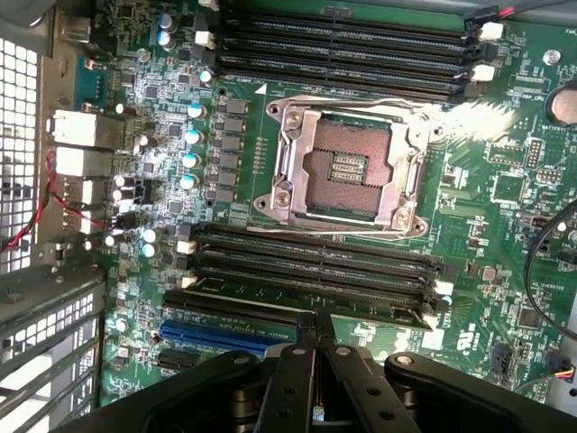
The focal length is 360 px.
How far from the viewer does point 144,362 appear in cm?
23.5

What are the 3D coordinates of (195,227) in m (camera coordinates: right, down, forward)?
(-0.054, 0.004, 0.205)

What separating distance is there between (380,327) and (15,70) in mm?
234

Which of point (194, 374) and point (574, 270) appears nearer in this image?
point (194, 374)

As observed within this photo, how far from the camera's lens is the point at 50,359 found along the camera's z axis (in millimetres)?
189

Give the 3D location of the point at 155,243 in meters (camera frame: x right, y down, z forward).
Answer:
(-0.082, 0.014, 0.220)

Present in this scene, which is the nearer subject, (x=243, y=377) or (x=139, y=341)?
(x=243, y=377)

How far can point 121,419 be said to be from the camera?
0.073 meters

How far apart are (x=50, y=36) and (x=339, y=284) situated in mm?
205

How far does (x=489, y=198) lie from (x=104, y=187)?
22.9 cm

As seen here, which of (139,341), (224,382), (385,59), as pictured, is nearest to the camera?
(224,382)

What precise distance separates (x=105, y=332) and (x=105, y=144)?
124mm

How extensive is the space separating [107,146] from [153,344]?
0.127 metres

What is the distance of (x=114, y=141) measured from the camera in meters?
0.209

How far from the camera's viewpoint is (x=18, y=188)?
175 mm

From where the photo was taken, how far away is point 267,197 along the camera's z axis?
0.692 ft

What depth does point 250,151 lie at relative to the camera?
0.210 meters

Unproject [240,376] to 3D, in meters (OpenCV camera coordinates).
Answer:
(-0.013, 0.042, 0.096)

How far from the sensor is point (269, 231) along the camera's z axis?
200mm

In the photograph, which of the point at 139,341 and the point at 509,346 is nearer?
the point at 509,346

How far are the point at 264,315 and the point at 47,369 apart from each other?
120mm

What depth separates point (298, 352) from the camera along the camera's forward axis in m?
0.110

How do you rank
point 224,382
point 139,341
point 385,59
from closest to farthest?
point 224,382 < point 385,59 < point 139,341
